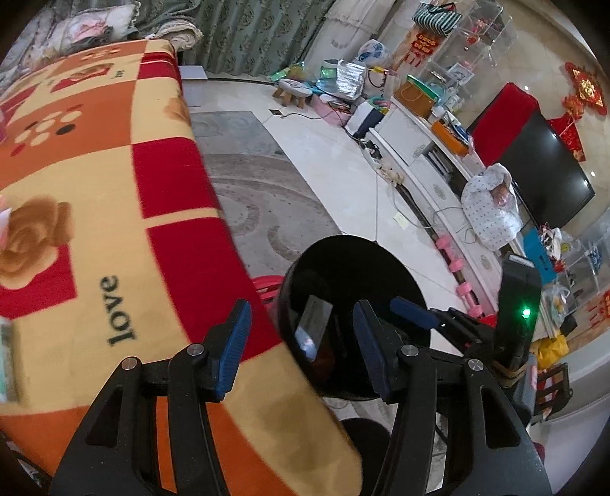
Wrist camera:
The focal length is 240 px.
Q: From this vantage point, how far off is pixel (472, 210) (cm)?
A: Roughly 107.6 centimetres from the viewpoint.
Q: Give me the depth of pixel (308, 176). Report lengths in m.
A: The camera is 1.119 metres from pixel (308, 176).
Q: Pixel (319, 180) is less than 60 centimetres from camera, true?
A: No
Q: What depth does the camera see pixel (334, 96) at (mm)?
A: It's about 1583 millimetres away.
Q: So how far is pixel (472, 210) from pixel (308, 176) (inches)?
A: Roughly 37.5 inches in a straight line.
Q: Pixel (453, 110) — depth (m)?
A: Looks like 1.245 metres.
